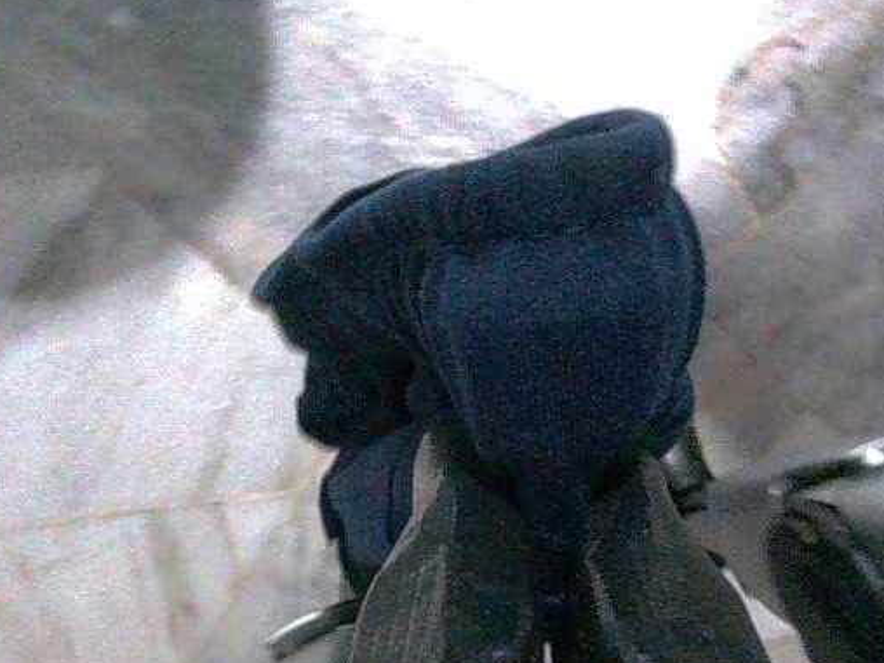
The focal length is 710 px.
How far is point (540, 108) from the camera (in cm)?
57.4
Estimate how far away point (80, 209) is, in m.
0.56
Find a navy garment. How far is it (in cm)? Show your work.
Pixel: (515, 289)
Endpoints: (447, 167), (560, 540)
Size in pixels = sqrt((560 - 447)^2 + (540 - 167)^2) = 390 px
Real size: about 4.0 cm
Depth = focal length * real size / size in pixels = 710 * 4.0 / 390 = 7.3 cm
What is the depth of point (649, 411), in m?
0.07
